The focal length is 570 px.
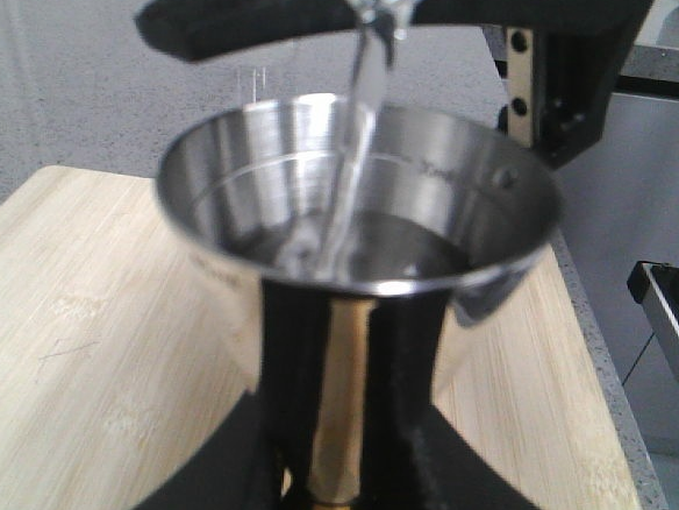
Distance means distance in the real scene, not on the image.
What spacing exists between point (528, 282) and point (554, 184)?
0.635 ft

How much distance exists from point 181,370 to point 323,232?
11.2 cm

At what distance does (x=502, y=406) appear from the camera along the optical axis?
0.709ft

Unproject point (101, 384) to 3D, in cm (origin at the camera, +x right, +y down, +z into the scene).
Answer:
(-8.4, 4.6, 20.6)

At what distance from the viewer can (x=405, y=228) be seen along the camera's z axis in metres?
0.130

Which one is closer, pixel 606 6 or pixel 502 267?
pixel 502 267

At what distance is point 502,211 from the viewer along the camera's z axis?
107 millimetres

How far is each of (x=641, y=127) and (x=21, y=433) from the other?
0.782m

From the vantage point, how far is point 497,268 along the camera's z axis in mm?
69

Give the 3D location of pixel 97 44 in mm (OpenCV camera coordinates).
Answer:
(-217, -188, 510)

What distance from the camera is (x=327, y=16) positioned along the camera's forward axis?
76mm

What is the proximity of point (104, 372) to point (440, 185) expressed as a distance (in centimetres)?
15.1

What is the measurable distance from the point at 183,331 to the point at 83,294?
4.8cm

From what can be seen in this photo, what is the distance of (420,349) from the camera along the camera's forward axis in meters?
0.068

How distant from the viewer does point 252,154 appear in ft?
0.374

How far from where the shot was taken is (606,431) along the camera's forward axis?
0.211 metres

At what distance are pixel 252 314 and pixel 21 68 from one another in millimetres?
481

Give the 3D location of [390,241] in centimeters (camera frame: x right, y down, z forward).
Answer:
(1.2, -0.3, 13.1)

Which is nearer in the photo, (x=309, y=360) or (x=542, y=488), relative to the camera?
(x=309, y=360)

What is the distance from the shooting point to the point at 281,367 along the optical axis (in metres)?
0.070

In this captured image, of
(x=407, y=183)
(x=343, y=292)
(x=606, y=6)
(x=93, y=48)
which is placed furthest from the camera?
(x=93, y=48)

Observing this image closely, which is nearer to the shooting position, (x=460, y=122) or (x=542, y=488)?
(x=460, y=122)

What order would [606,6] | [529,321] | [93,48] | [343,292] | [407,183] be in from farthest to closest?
[93,48] > [529,321] > [407,183] > [606,6] > [343,292]
